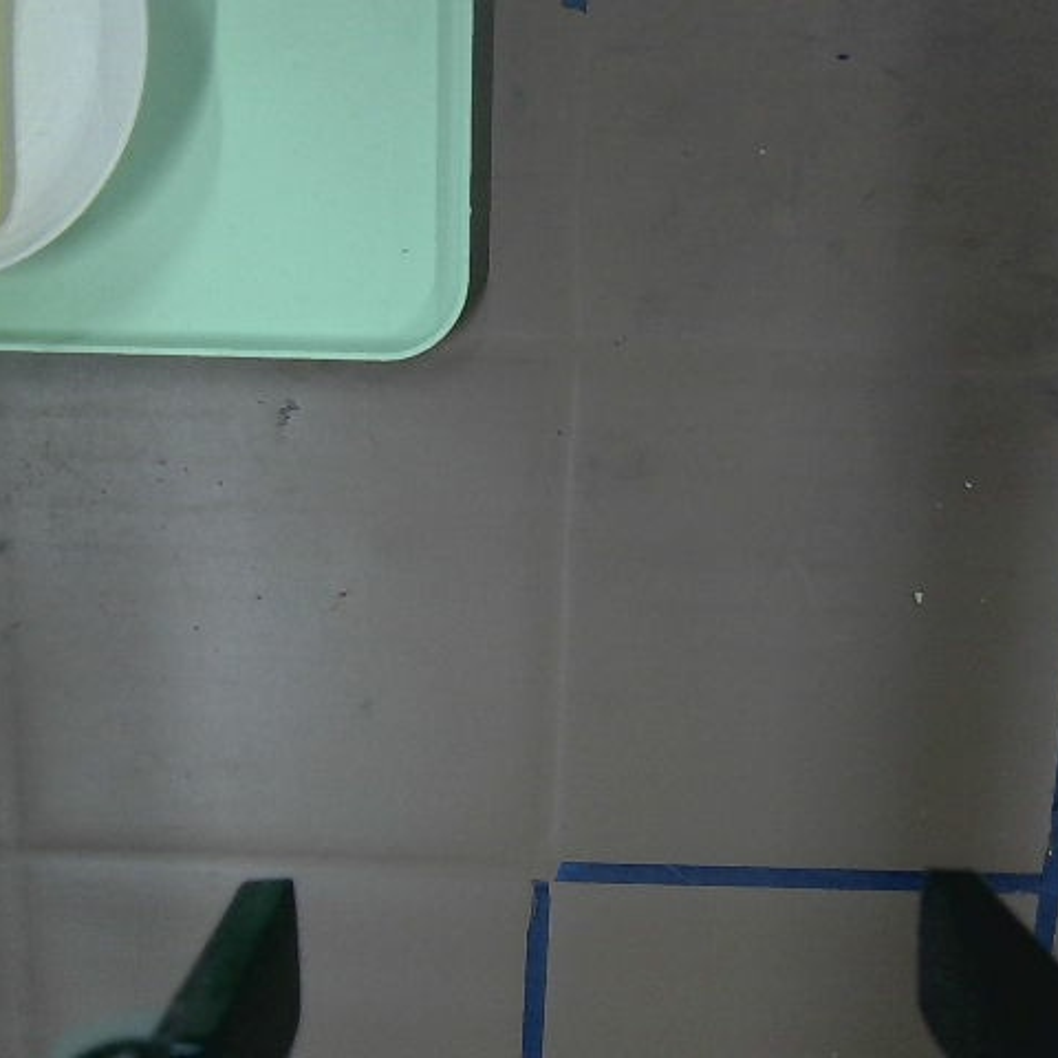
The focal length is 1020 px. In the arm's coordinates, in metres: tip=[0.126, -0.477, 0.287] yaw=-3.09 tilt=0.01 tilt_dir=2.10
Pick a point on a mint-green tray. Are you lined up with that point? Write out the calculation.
Mint-green tray: at (281, 214)
Going straight down, the gripper lands at: (556, 589)
Offset right in the picture ≈ -0.109 m
Offset up in the picture ≈ 0.159 m
Picture right, in the arm's axes = (cos(yaw), sin(yaw)) = (cos(-3.09), sin(-3.09)) = (-0.999, -0.052)
Picture up, in the arm's axes = (-sin(yaw), cos(yaw)) = (0.052, -0.999)
Move = offset right × picture right + offset up × picture up = -0.109 × (-0.999, -0.052) + 0.159 × (0.052, -0.999) = (0.117, -0.153) m
Goal = tip + move = (0.126, -0.477) + (0.117, -0.153) = (0.243, -0.630) m
Distance to move = √(0.117² + (-0.153)²) = 0.193 m
Lined up (within 0.02 m)? 0.193 ≥ 0.02, so no
